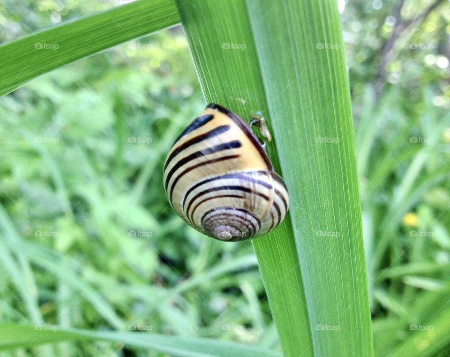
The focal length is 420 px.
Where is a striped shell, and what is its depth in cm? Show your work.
Pixel: (224, 178)
Opposite edges: (189, 124), (259, 235)
Apparent span = sqrt((259 - 189)^2 + (235 - 124)^2) = 131 px
Real span ≈ 2.0 cm
Depth = focal length * real span / apparent span = 420 * 2.0 / 131 = 6.4 cm
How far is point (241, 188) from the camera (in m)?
0.064
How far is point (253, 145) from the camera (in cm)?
6.3
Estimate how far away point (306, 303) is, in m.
0.065
